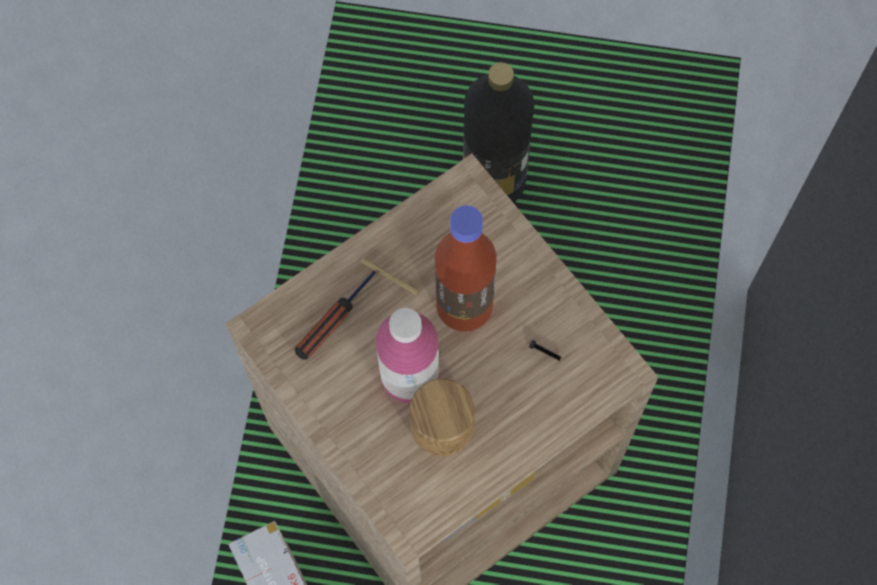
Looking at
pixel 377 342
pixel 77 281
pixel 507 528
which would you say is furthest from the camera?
pixel 77 281

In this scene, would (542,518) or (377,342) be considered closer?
(377,342)

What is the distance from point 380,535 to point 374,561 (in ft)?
1.063

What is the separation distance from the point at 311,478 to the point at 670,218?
0.613m

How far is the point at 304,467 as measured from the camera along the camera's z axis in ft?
6.267

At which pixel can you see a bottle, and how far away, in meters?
(500, 127), 1.893 meters

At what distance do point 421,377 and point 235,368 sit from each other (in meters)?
1.553

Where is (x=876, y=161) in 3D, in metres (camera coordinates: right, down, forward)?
(0.575, -0.172, 2.012)

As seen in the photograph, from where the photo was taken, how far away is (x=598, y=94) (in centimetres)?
217.9

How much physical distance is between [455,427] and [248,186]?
5.653ft

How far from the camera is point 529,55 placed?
2.201 m

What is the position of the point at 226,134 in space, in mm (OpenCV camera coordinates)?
(-441, -328, 3186)

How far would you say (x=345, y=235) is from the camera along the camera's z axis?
6.917ft

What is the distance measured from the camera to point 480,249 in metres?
1.448

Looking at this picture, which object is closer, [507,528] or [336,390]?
[336,390]

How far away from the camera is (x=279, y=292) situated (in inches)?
63.99

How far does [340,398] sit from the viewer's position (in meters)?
1.585

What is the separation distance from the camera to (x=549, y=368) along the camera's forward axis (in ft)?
5.229
